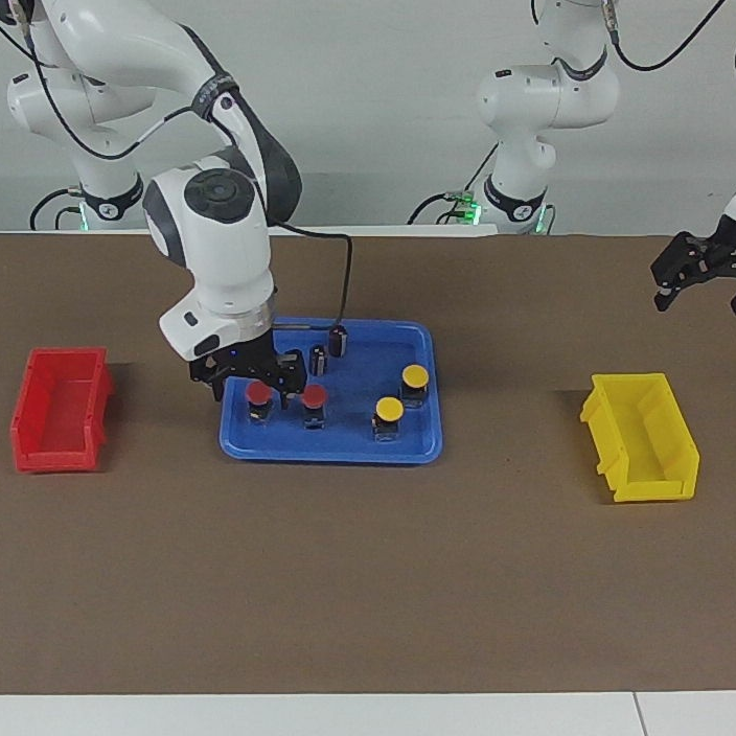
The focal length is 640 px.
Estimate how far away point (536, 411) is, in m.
1.020
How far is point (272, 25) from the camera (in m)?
1.540
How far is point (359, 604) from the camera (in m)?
0.845
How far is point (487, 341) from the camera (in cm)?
110.2
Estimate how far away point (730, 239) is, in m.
0.651
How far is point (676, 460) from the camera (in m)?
0.938
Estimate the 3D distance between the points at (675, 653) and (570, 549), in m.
0.169
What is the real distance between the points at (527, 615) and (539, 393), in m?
0.354
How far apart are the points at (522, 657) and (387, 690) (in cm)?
17.6
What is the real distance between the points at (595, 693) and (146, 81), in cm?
91.2
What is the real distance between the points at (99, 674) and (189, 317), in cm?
45.9
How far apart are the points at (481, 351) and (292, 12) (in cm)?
96.8
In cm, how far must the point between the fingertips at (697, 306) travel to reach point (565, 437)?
30.5
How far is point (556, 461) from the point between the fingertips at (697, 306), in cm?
31.6
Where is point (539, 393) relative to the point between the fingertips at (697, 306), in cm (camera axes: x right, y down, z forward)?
-8.4, 11.7, 28.6
